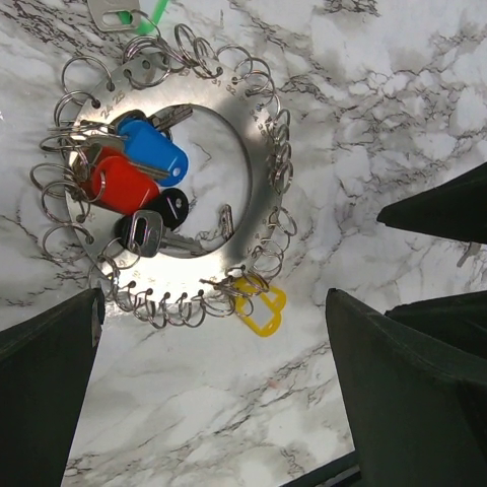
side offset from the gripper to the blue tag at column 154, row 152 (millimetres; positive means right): -32
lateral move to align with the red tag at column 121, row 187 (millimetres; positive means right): -46
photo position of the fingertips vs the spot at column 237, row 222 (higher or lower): lower
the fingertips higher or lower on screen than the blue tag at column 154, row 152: lower
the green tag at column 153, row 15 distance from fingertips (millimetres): 154
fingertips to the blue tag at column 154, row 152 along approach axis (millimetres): 87
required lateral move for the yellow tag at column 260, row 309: right
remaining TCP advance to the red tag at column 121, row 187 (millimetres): 65
